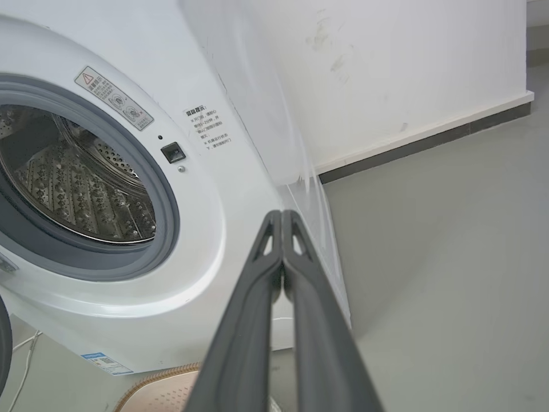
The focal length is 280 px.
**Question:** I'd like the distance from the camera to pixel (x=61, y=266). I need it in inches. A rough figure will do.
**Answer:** 19 inches

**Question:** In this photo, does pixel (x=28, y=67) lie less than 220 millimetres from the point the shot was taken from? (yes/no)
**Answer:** no

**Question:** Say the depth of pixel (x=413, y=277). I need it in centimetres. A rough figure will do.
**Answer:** 61 centimetres

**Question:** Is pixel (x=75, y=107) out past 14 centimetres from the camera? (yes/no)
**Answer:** yes

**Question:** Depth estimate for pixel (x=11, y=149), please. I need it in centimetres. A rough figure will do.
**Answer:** 49 centimetres

